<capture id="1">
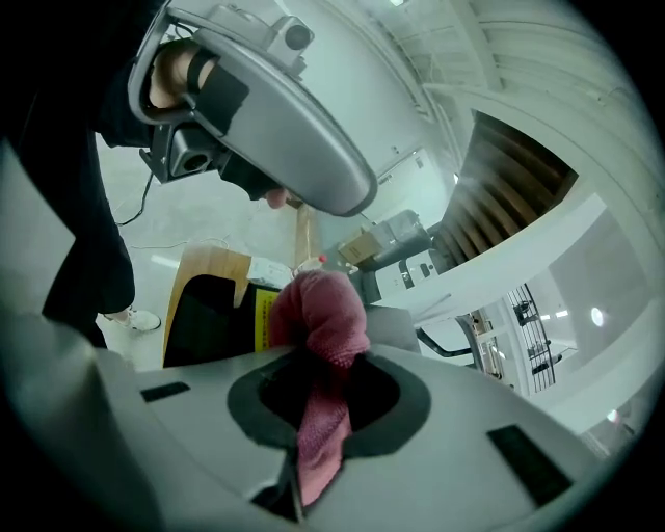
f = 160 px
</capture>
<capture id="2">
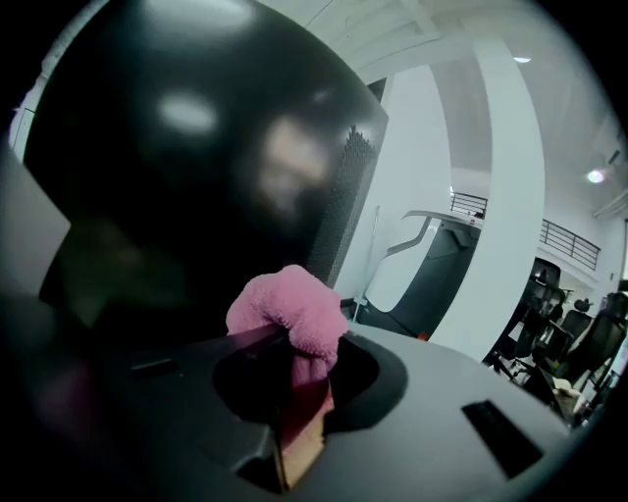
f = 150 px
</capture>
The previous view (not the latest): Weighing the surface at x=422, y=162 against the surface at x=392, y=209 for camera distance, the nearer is the surface at x=422, y=162.
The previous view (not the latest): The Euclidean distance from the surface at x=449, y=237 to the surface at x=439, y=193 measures 1.70 m.
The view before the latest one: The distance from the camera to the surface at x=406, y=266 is 1.80 m.
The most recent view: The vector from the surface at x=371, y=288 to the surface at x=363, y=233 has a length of 0.48 m.
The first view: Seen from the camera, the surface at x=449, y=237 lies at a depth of 2.38 m.
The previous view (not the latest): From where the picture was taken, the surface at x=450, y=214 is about 2.19 m away.
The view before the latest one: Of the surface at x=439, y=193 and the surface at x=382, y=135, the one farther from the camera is the surface at x=439, y=193.
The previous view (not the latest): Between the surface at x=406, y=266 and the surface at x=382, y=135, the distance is 2.44 m.
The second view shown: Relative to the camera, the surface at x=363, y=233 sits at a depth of 1.21 m.
